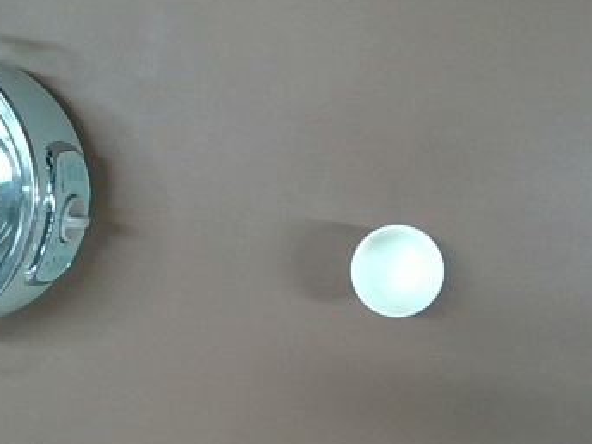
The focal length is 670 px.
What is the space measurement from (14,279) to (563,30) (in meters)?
0.533

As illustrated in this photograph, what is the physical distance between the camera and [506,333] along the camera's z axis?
0.642 metres

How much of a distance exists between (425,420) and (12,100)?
0.469m

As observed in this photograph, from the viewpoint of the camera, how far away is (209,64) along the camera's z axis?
0.634 meters

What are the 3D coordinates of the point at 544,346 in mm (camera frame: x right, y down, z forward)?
(239, 120, 642)

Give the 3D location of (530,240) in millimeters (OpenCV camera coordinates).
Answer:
(223, 18, 638)

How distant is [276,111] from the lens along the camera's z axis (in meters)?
0.635

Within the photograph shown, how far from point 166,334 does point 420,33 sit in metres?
0.376

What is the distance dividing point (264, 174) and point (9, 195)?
0.745 feet

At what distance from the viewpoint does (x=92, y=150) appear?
2.095 feet

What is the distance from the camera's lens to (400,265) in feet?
1.898

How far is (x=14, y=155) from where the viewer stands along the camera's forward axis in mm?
526

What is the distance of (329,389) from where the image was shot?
0.646 metres

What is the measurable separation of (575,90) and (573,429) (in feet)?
1.067

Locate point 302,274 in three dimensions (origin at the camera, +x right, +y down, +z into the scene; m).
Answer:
(0.005, 0.051, 0.642)

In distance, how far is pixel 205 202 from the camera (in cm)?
64.0

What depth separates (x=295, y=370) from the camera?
64.6 cm

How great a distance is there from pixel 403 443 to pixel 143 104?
0.413 metres
